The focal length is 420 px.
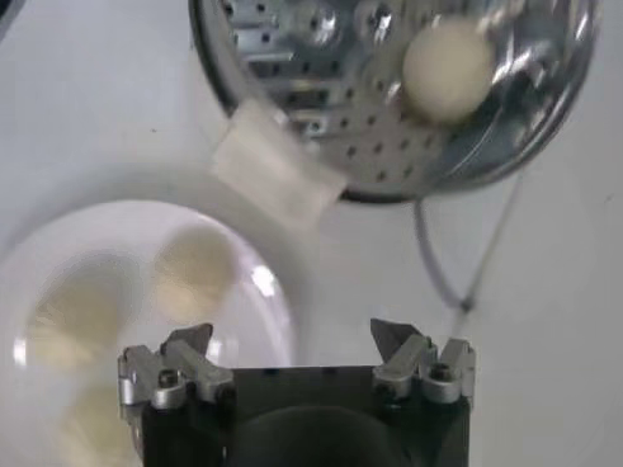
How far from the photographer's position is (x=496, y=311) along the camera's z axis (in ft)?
1.873

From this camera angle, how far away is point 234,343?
0.450 metres

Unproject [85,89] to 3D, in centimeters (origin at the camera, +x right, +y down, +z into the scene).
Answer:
(-22.9, -14.6, 40.8)

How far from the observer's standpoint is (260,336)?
0.454 m

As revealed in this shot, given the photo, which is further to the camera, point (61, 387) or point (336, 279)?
point (336, 279)

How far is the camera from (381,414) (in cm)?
14.3

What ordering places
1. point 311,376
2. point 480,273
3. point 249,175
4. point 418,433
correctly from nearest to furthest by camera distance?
point 418,433 → point 311,376 → point 249,175 → point 480,273

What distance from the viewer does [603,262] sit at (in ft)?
1.945

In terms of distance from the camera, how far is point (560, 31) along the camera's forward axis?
0.340m

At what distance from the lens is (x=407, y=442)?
131 millimetres

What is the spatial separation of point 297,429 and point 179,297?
332 millimetres

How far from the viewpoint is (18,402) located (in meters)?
0.377

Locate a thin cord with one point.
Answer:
(466, 305)

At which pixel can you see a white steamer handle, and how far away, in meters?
(278, 174), 0.272 meters

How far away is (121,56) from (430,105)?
12.32 inches

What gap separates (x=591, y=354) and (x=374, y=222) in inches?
14.55

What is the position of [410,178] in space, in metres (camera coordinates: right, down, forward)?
(0.080, -0.045, 0.350)

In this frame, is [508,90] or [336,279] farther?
[336,279]

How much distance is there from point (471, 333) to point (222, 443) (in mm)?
498
